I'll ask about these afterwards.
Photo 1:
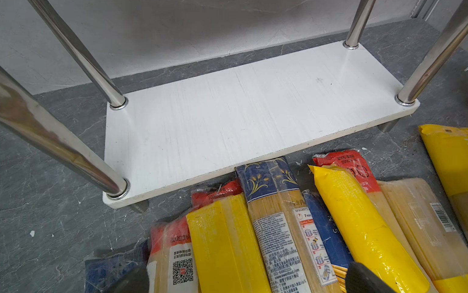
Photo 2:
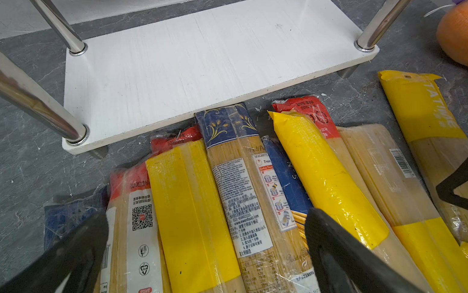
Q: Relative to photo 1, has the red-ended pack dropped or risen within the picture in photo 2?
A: Risen.
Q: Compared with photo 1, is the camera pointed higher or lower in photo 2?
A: Lower.
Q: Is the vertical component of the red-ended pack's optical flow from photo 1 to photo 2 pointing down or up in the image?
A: Up.
